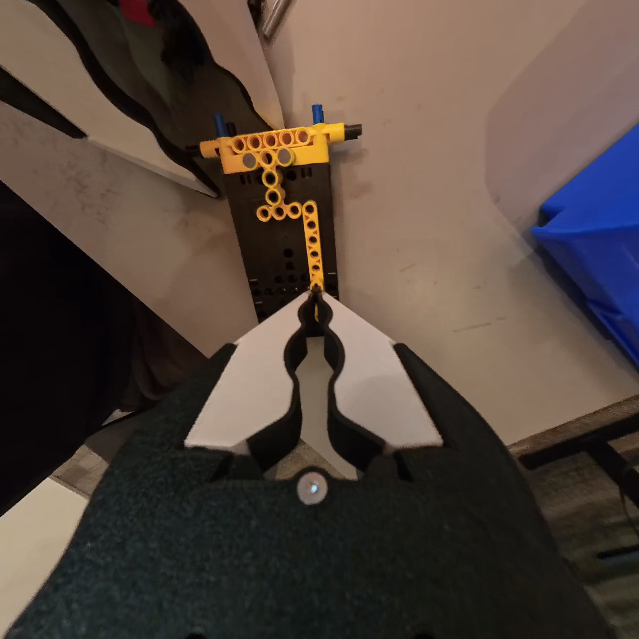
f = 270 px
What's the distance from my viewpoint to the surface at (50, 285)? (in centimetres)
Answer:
It's about 25.4cm away.
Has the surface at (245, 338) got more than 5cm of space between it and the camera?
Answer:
yes
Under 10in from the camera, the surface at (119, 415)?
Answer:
no
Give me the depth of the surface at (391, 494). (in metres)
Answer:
0.051m from the camera.
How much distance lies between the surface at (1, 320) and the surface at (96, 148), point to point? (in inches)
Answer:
About 6.8in apart.
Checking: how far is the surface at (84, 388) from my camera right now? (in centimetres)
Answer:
About 30.3cm from the camera.
